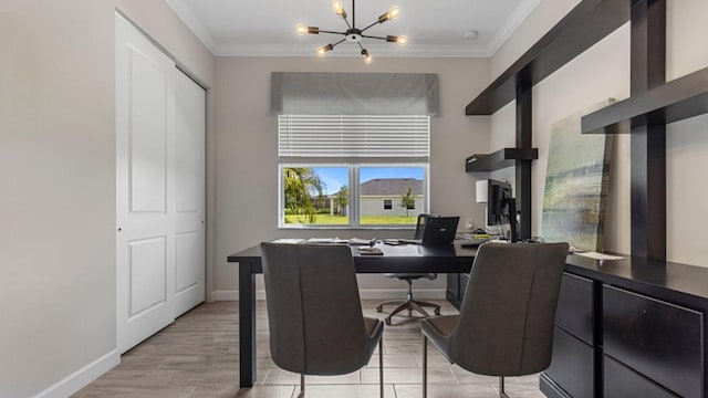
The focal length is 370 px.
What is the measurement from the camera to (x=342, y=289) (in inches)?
57.9

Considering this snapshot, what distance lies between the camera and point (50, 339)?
1.92 m

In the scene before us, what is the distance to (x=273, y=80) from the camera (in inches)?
162

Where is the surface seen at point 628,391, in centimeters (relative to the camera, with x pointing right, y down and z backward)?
(108, 76, -146)

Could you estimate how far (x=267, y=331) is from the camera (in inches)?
124

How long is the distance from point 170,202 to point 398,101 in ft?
8.38

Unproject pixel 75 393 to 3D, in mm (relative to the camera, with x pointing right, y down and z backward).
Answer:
(-1571, 1096, -2092)

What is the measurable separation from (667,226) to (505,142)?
81.6 inches

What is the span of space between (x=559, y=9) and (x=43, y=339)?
3.87m

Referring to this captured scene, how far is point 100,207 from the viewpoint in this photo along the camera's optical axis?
90.7 inches

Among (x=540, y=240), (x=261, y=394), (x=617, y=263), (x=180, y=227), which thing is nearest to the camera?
(x=617, y=263)

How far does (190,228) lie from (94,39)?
76.1 inches

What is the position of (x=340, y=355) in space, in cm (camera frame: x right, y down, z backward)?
(-6, 64, -151)

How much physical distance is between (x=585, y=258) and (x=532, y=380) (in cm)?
88

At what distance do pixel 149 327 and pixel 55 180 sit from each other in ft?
4.91

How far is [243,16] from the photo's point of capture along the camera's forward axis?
3.50 meters

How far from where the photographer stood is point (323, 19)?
3.55 m

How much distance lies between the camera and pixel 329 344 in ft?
4.94

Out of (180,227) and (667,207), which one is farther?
(180,227)

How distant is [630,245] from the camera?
81.9 inches

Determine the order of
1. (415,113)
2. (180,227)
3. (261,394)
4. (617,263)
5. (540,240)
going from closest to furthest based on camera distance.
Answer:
(617,263), (261,394), (540,240), (180,227), (415,113)

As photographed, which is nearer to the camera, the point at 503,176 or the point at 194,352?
the point at 194,352

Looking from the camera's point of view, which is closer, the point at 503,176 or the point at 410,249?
the point at 410,249
